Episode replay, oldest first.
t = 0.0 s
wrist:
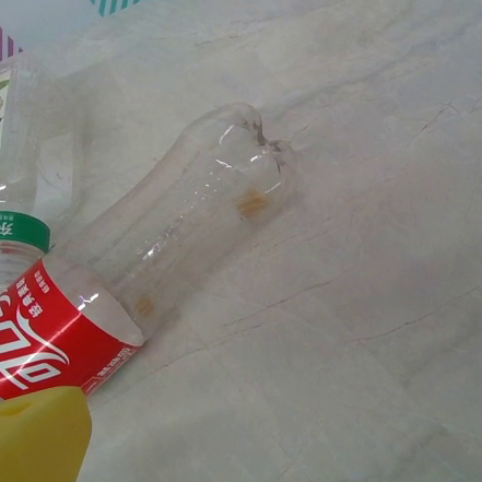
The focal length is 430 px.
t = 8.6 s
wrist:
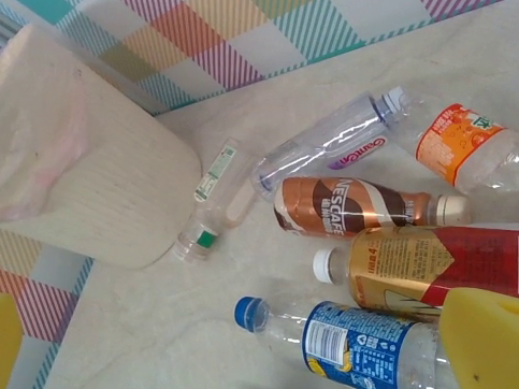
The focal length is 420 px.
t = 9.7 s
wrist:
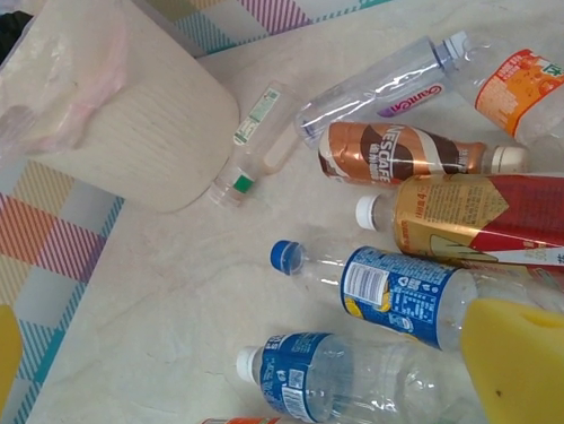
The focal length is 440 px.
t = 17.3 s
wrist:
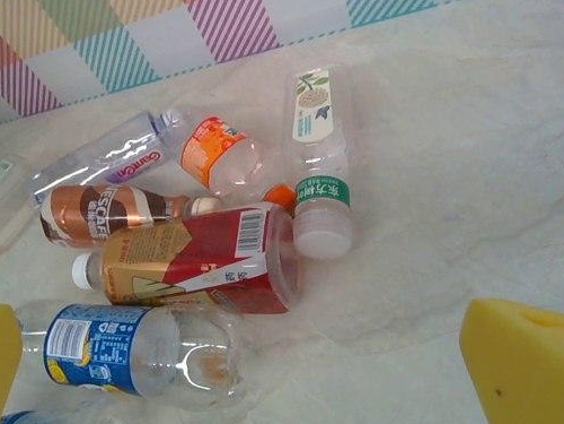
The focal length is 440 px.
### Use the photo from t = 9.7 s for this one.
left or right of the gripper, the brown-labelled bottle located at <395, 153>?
right

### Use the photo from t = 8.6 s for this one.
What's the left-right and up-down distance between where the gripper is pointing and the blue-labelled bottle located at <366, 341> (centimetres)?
right 9.8 and down 17.1

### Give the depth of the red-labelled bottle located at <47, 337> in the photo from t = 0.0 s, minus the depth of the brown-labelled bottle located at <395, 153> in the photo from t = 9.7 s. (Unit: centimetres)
-19.5

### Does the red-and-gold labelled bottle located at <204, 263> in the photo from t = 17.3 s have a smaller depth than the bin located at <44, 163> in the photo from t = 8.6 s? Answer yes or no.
yes

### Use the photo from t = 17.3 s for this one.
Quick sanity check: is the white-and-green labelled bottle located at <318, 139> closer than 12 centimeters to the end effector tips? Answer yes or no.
no

